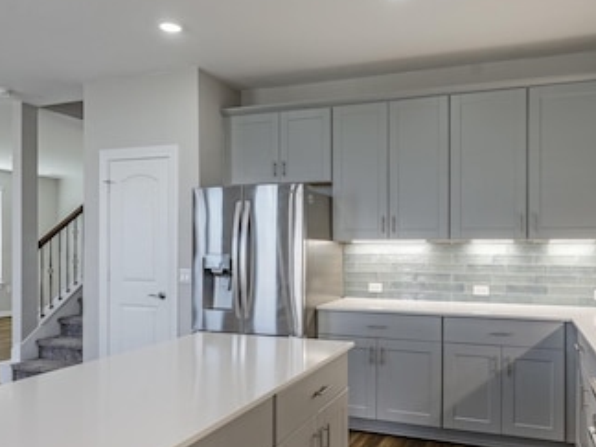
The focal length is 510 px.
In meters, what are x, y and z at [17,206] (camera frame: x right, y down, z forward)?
(-2.64, -0.14, 5.15)

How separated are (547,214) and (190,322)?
2754 mm

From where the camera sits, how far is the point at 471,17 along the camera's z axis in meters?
2.98

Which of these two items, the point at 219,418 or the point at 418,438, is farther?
the point at 418,438

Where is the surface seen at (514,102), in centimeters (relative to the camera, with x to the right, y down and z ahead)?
(151, -84, 341)

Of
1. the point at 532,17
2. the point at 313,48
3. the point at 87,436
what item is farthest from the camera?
the point at 313,48

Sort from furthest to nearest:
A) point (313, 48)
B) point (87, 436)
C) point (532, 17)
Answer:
point (313, 48) → point (532, 17) → point (87, 436)

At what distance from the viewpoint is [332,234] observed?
3947 millimetres

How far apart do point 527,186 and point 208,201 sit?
7.57 ft

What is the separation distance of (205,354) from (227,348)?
0.41 feet

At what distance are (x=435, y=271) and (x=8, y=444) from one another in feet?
10.5

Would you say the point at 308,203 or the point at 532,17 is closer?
the point at 532,17

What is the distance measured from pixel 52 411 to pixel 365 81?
3.37 metres

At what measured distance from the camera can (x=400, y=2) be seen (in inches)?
112

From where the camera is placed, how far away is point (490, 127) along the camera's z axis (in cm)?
348

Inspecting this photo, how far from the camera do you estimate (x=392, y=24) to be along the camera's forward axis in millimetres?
3129

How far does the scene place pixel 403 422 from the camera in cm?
343

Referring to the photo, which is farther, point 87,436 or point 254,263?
point 254,263

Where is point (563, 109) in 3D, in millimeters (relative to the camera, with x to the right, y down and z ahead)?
(1803, -767, 3277)

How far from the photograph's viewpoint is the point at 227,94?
4.45 meters

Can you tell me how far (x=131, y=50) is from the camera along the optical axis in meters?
3.76

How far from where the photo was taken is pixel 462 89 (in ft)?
11.7

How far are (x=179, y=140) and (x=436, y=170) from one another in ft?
6.57
